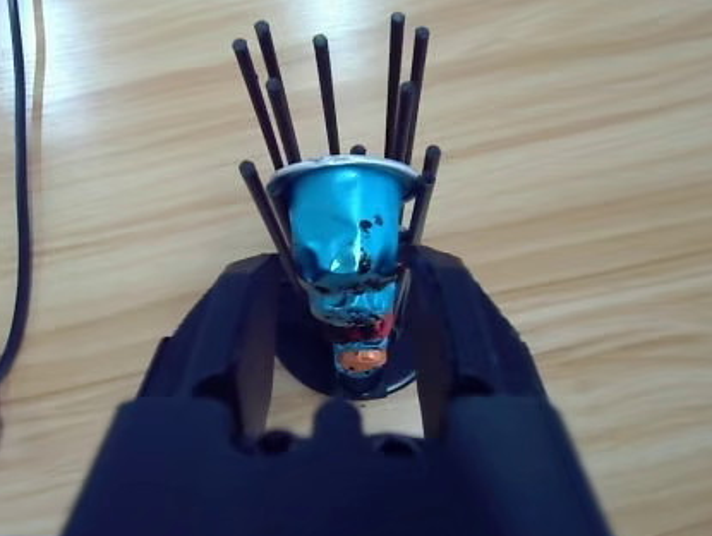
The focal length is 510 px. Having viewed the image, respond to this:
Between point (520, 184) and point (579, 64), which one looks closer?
point (520, 184)

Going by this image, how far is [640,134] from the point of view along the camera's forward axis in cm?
34.4

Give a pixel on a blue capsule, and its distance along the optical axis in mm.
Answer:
(347, 227), 108 mm

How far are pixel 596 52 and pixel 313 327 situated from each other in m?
0.277

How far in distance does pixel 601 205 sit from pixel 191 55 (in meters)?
0.300

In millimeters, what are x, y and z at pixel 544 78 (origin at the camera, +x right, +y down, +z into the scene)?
(130, -131, 360)

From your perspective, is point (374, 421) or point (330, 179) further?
point (374, 421)

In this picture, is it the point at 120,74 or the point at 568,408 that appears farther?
the point at 120,74

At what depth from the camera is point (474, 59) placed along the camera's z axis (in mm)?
366

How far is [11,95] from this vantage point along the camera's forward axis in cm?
36.2

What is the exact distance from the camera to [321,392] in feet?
0.958

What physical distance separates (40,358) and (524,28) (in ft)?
1.285

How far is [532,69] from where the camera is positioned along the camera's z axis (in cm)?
36.2

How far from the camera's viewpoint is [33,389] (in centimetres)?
29.5

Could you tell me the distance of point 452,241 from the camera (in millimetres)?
321

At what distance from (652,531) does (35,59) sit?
500 mm

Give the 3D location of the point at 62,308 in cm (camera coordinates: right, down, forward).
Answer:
(-18.2, 2.5, 31.0)

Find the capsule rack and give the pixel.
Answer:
(306, 346)

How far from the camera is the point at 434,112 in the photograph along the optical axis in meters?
0.352
